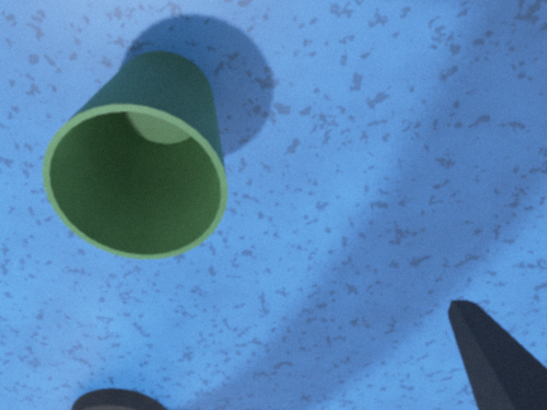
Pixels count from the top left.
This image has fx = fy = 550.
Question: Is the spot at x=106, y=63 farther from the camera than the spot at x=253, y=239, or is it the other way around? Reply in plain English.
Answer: The spot at x=253, y=239 is farther.

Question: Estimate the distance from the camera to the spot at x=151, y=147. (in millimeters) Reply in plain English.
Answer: It's about 306 millimeters away.

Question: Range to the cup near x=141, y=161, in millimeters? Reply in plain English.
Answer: About 295 millimeters from the camera.

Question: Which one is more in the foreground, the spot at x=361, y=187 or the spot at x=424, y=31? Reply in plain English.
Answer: The nearer one is the spot at x=424, y=31.

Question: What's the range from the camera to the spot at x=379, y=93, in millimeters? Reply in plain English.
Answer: Around 302 millimeters.

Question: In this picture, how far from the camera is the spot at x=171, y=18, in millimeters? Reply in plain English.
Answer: Its depth is about 276 millimeters.

